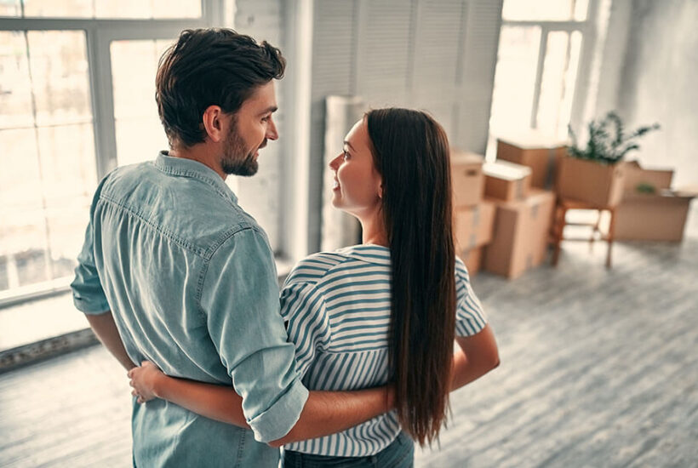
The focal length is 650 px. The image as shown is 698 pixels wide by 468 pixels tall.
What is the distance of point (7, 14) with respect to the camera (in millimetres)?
3051

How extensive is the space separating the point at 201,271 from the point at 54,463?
6.65ft

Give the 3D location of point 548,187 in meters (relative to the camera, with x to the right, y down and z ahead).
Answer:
(1.56, -0.36, 5.05)

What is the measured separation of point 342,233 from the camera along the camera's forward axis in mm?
4074

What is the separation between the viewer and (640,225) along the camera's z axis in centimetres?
536

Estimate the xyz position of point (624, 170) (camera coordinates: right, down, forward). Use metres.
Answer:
(2.08, -0.48, 4.88)

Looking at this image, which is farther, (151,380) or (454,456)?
(454,456)

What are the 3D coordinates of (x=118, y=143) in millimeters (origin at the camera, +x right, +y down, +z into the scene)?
(-1280, -504, 3588)

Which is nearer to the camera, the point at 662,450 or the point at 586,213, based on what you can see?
the point at 662,450

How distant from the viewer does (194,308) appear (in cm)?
104

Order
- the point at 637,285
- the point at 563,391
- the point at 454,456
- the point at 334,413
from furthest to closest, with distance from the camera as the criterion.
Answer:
the point at 637,285 > the point at 563,391 > the point at 454,456 > the point at 334,413

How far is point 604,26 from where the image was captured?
19.0 feet

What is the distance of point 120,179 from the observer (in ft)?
3.95

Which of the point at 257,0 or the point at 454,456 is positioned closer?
the point at 454,456

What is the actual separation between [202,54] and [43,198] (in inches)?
109

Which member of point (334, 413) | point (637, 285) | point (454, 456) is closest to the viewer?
point (334, 413)

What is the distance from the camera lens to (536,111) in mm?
5797

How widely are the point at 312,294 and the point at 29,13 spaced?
274cm

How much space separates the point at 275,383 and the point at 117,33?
2898mm

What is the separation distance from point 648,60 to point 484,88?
2.10 m

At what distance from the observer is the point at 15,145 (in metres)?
3.31

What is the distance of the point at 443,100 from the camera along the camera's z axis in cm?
462

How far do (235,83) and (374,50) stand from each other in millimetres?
3099
